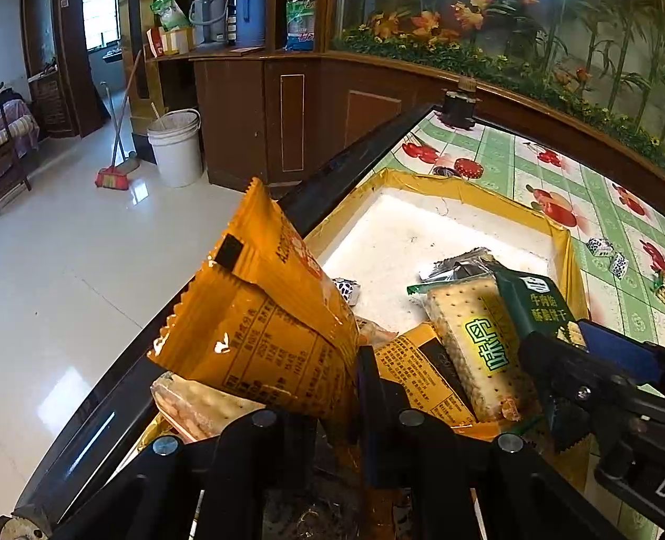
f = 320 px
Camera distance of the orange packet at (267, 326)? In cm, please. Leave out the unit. 7.3
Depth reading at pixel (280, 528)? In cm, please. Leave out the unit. 9.3
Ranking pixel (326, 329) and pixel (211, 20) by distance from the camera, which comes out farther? pixel (211, 20)
